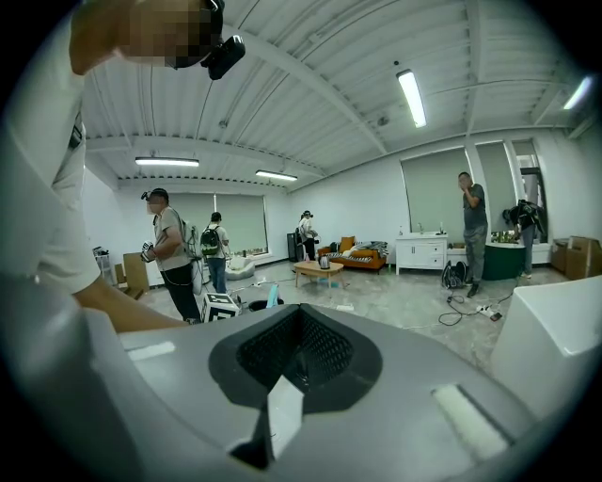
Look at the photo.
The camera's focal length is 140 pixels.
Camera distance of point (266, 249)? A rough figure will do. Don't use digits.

Seventeen feet

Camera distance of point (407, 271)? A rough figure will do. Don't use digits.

Eight feet

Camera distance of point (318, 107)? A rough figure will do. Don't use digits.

Five feet

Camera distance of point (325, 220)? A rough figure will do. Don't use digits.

Fourteen feet

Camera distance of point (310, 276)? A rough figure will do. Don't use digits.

Ten feet

